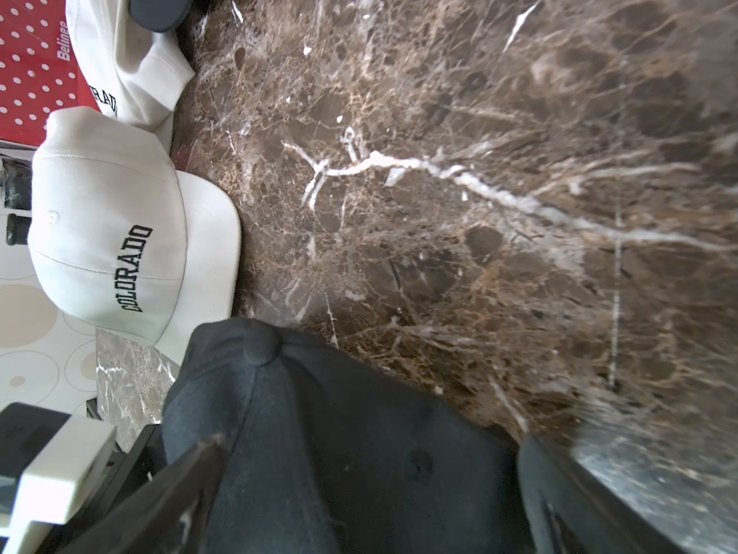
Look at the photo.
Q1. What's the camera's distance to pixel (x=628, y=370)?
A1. Approximately 4.3 in

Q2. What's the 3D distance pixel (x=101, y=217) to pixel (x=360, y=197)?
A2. Approximately 8.4 in

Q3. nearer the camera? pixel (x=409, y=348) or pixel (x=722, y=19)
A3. Pixel (x=722, y=19)

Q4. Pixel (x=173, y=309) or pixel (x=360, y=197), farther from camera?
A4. Pixel (x=173, y=309)

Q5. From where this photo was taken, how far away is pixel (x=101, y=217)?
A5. Approximately 9.6 in

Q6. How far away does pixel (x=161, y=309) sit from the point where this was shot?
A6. Approximately 11.6 in

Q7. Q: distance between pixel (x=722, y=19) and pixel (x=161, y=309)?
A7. Approximately 14.9 in

